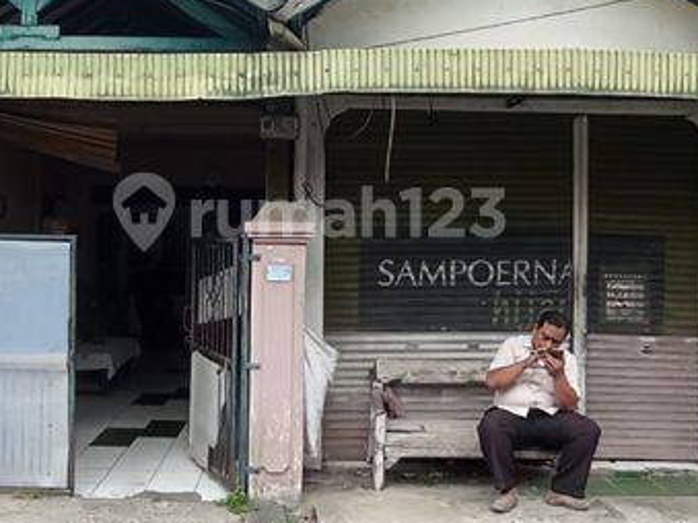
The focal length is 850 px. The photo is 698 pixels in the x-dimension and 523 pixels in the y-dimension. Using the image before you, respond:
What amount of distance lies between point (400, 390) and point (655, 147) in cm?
260

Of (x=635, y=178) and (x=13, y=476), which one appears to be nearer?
(x=13, y=476)

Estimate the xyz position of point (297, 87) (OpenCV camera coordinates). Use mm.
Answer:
(-284, -951, 4568)

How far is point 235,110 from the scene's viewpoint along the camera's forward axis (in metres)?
6.08

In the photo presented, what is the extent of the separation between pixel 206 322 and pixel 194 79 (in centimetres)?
207

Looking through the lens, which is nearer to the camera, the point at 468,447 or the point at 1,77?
the point at 1,77

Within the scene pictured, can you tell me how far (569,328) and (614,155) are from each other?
1.32m

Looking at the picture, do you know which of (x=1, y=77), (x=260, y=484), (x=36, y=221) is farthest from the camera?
(x=36, y=221)

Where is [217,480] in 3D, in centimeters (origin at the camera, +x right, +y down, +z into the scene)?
(-88, 145, 569)

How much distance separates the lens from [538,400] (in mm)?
5532

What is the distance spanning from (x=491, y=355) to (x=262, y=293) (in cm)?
196

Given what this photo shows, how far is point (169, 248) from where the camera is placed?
11.3 meters

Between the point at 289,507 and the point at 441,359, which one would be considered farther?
the point at 441,359

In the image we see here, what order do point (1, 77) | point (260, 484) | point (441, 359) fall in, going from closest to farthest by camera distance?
1. point (1, 77)
2. point (260, 484)
3. point (441, 359)

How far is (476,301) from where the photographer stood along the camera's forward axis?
20.6 ft

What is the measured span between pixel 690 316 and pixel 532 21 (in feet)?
8.15

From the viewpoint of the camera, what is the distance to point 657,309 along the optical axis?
643 cm

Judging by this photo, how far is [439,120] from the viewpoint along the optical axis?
616 centimetres

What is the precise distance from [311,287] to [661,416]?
9.12 feet

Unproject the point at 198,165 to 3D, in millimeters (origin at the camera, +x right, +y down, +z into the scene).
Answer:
(-1935, -1232, 10732)

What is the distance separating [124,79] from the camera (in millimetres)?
4570

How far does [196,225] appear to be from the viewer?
8.41m

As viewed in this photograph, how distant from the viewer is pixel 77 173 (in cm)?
1113
